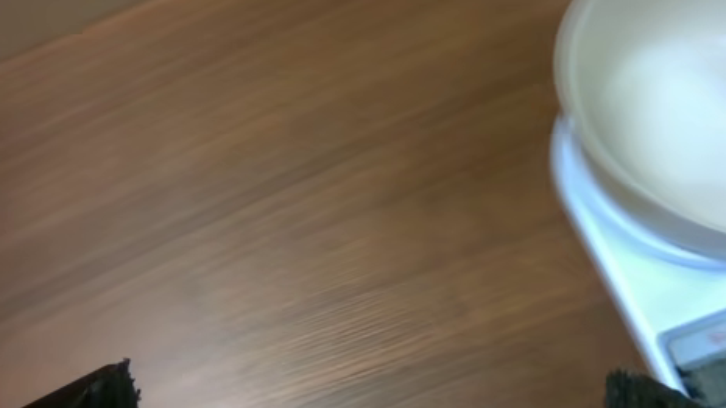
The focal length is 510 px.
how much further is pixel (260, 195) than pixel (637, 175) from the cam 9.3cm
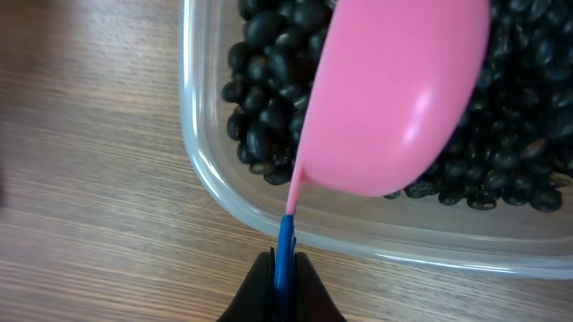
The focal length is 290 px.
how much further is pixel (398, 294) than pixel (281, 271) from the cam 11.6cm
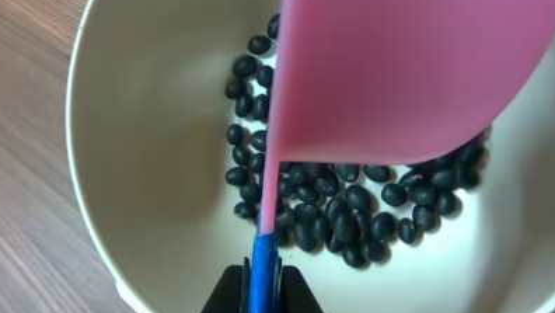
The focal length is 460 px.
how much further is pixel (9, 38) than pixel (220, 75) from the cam 12.2cm
